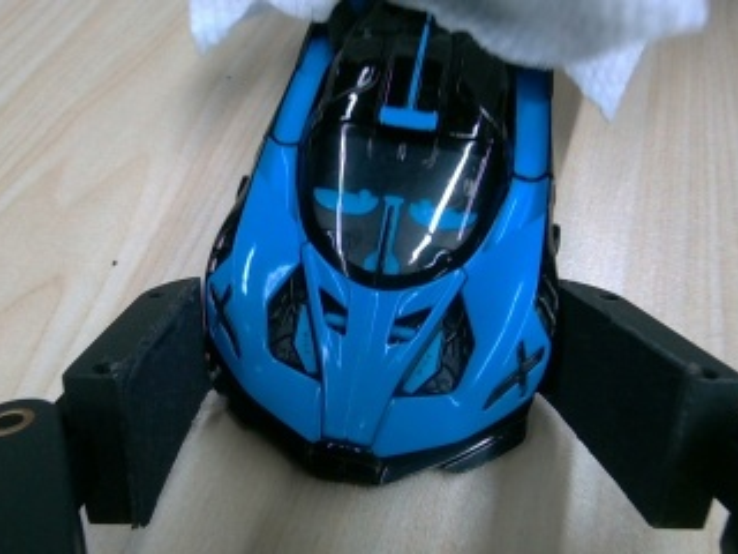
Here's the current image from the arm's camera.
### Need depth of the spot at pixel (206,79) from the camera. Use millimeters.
The spot at pixel (206,79) is at a depth of 153 millimeters.

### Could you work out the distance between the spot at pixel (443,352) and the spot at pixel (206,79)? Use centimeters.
Measured point to point, the spot at pixel (443,352) and the spot at pixel (206,79) are 11.6 centimeters apart.

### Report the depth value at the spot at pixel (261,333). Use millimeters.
The estimated depth of the spot at pixel (261,333) from the camera is 88 millimeters.

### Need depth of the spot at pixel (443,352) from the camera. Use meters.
The spot at pixel (443,352) has a depth from the camera of 0.093 meters.

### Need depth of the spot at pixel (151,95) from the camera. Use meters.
The z-distance from the camera to the spot at pixel (151,95) is 0.149 meters.

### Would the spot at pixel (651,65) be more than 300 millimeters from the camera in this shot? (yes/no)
no

